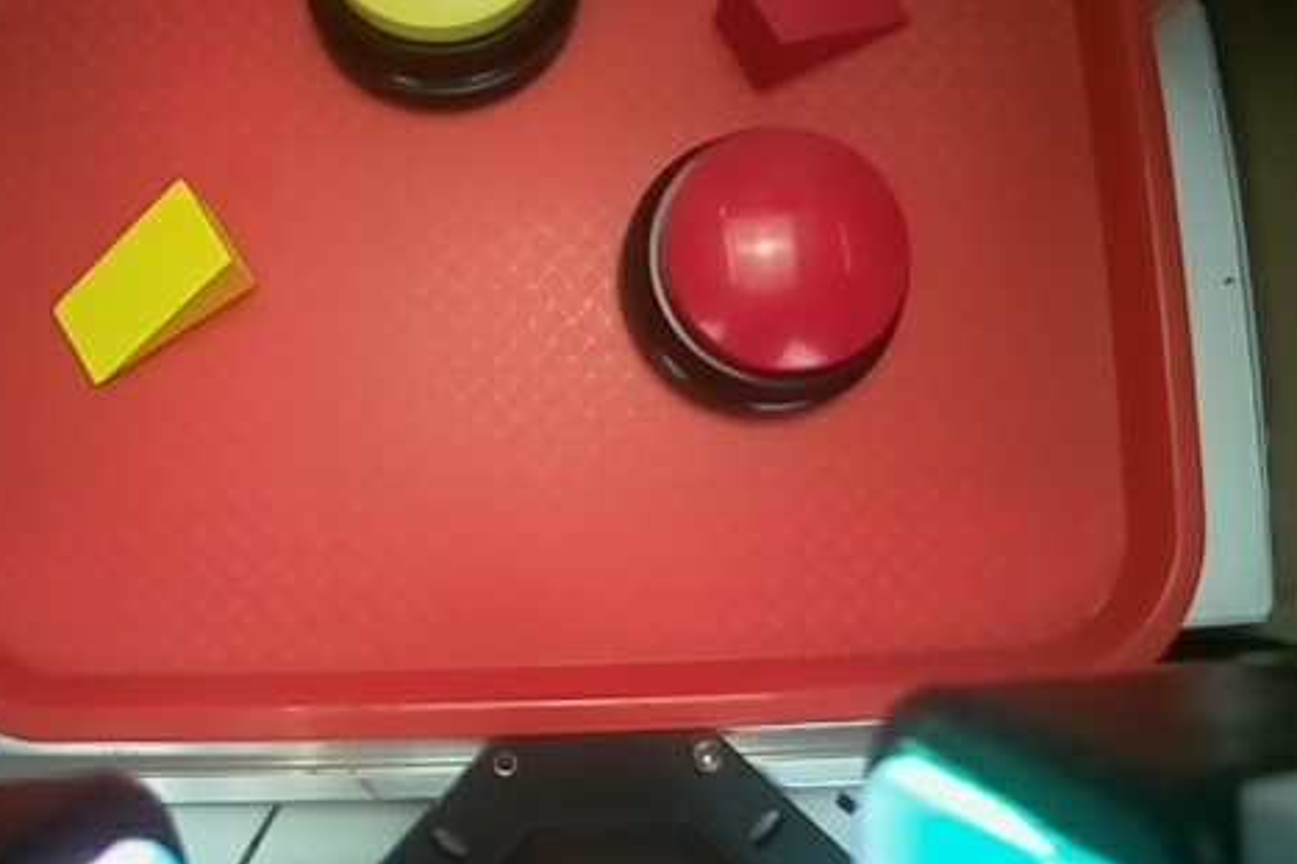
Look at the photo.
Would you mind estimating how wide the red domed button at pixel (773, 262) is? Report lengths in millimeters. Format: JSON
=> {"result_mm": 74}
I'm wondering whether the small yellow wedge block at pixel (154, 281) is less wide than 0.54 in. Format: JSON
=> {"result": false}
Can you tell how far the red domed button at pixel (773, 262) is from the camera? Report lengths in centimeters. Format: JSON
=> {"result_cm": 25.6}
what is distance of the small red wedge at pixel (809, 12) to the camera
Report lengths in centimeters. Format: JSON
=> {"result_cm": 28.0}
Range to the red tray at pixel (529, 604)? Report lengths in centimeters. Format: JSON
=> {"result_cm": 28.4}
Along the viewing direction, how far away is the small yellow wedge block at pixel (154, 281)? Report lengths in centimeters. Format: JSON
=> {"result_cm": 26.9}
